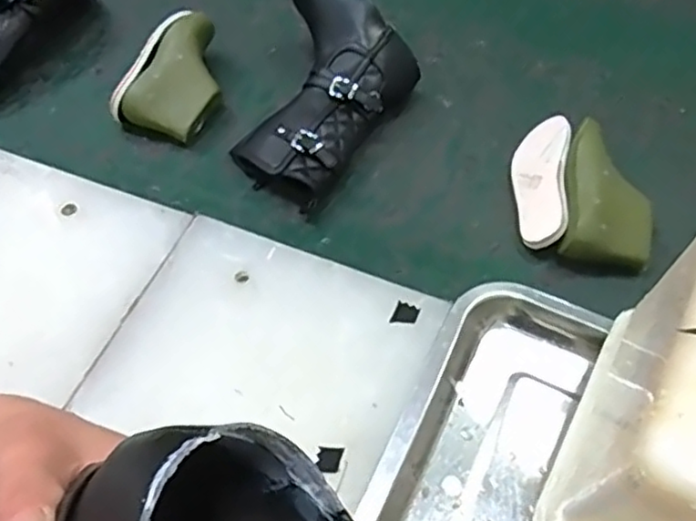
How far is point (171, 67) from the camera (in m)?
0.592
